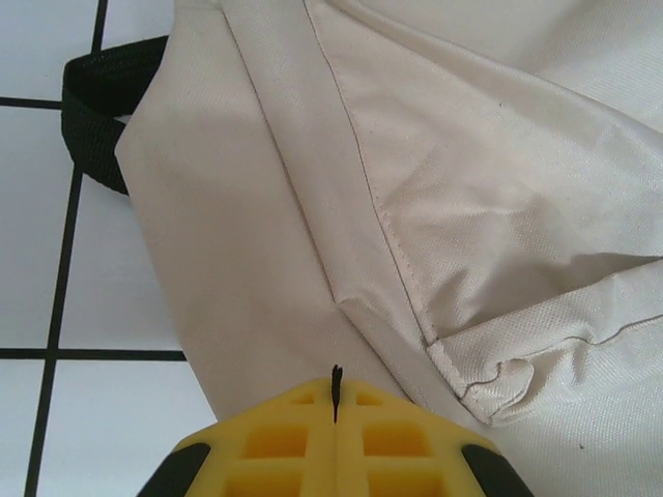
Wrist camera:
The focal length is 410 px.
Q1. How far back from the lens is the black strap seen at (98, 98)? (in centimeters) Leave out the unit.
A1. 16.6

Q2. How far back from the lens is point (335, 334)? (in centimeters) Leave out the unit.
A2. 13.4

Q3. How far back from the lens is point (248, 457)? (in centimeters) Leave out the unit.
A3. 6.5

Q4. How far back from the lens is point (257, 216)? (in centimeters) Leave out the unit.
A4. 14.0

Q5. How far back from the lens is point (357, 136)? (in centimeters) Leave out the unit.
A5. 14.5

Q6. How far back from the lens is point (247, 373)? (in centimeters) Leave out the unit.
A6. 13.0

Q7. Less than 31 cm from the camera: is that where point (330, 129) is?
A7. yes

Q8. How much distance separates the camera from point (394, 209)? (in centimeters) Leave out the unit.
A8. 14.3

